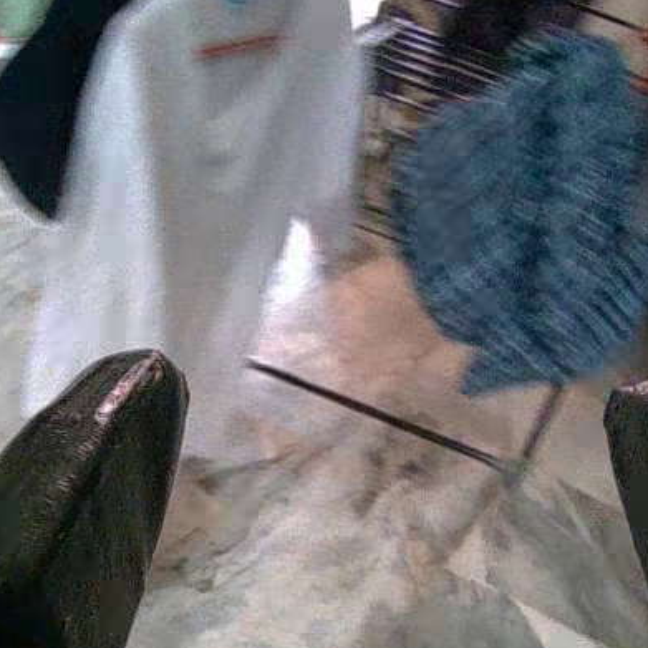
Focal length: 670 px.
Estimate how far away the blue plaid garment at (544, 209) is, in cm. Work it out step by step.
Real span ≈ 23.0 cm
Edge pixels: (446, 335), (637, 93)
Apparent span = sqrt((637 - 446)^2 + (335 - 93)^2) = 308 px
Distance = focal length * real span / apparent span = 670 * 23.0 / 308 = 50.0 cm
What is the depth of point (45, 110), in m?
0.41
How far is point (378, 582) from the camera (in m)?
1.01
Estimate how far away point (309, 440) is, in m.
1.18
